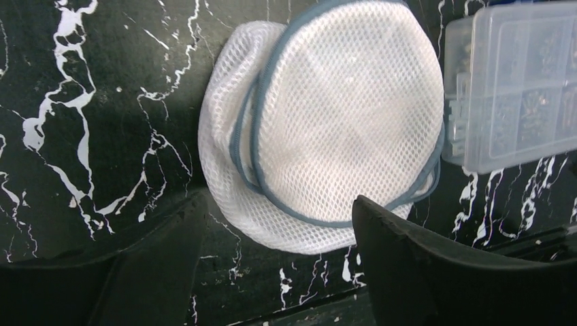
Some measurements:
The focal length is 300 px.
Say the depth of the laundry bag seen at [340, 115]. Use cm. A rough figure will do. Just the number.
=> 21
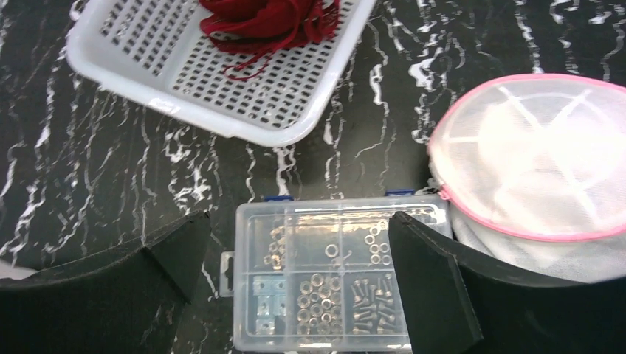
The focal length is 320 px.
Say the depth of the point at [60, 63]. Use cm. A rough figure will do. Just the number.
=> 44
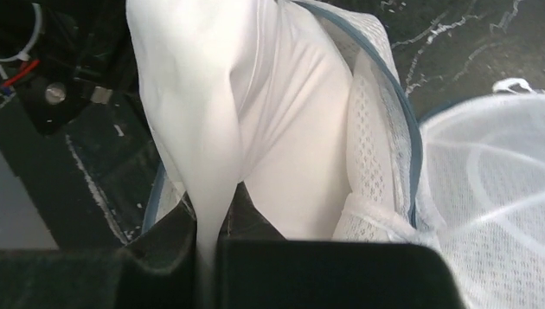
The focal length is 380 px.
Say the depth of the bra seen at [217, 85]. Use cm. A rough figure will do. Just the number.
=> 10
